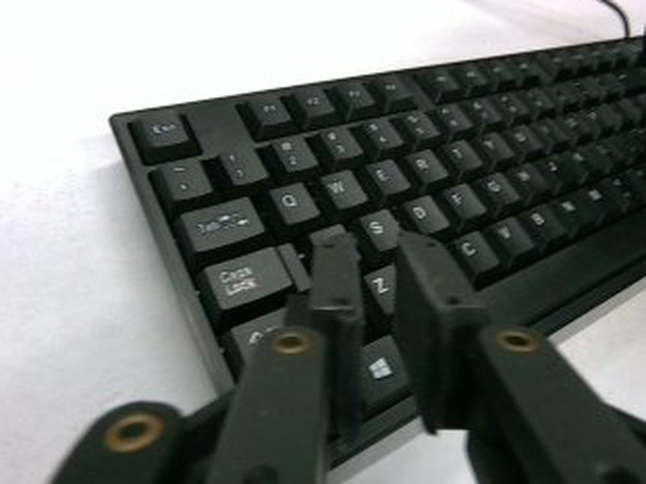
Between the spot at pixel [595, 84] and the spot at pixel [38, 244], the one that comes first in depth is the spot at pixel [38, 244].
Between the spot at pixel [586, 57] and the spot at pixel [620, 260], the one that comes first in depth is the spot at pixel [620, 260].
Between the spot at pixel [196, 125] and the spot at pixel [462, 117], the one that comes first in depth is the spot at pixel [196, 125].
Seen from the camera, the spot at pixel [551, 335] lies at a depth of 15.0 cm.
Going straight from the spot at pixel [586, 57] to the spot at pixel [551, 335] covers 18.0 cm.
